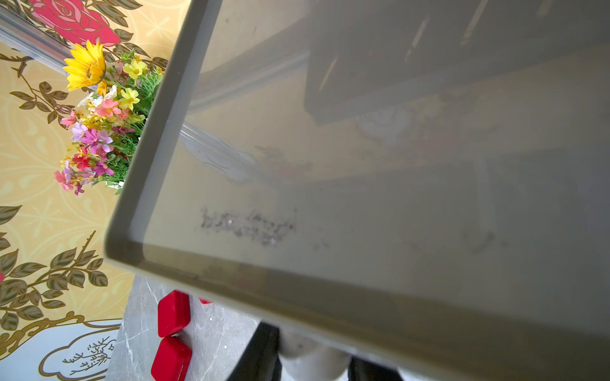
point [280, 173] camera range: 7.2 centimeters.
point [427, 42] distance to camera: 5.9 centimeters.
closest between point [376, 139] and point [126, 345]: Point [376, 139].
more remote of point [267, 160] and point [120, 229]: Point [120, 229].
